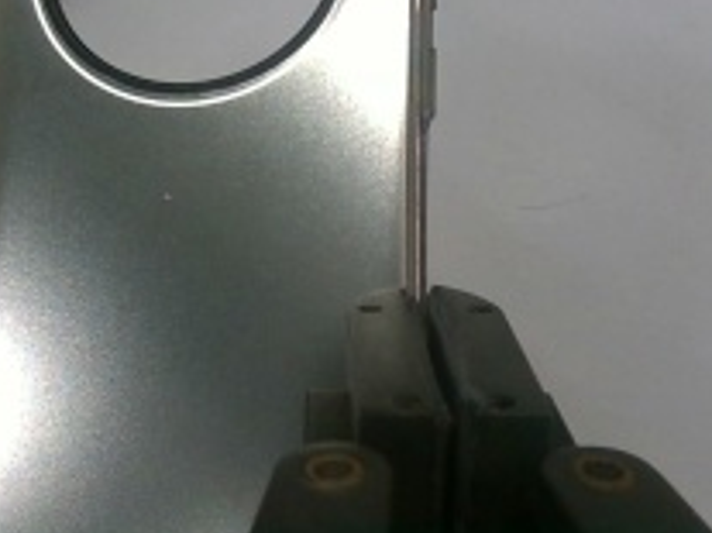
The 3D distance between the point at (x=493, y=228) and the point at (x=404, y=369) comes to 14.8 cm.
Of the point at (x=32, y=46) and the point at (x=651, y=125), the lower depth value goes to the point at (x=32, y=46).
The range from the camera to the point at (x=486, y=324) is 9.1 cm.
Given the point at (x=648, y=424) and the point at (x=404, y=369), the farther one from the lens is the point at (x=648, y=424).
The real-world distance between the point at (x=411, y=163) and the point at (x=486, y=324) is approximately 2.5 cm.
